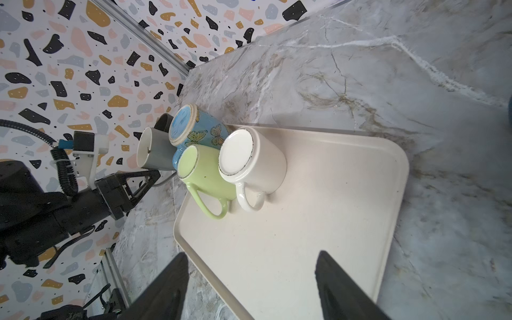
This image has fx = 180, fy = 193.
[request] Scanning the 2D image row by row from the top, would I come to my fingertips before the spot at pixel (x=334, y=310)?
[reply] Yes.
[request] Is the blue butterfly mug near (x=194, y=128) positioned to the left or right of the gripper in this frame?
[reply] left
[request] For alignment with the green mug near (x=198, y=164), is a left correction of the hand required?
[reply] Yes.
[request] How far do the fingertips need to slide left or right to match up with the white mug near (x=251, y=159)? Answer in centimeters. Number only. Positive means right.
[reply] -0.3
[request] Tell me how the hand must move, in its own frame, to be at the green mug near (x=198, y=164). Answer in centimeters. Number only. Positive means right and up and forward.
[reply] -8.5, -4.2, 17.9
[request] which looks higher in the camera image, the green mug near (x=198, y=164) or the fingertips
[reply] The green mug near (x=198, y=164).
